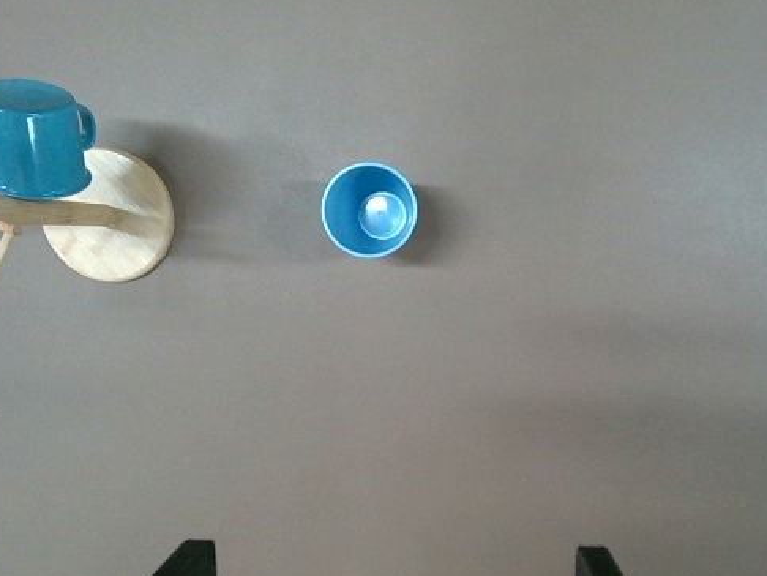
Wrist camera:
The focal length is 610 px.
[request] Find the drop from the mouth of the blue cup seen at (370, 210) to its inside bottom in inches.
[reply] 3.3 inches
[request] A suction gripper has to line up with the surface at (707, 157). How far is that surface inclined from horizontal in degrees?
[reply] 0°
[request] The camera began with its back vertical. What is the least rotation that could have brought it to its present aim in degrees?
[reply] 83°
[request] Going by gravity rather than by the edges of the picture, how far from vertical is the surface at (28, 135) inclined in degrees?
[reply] 49°
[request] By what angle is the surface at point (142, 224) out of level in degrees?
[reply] 3°
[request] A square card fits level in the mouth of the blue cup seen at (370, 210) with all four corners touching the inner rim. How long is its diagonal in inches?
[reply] 2.8 inches
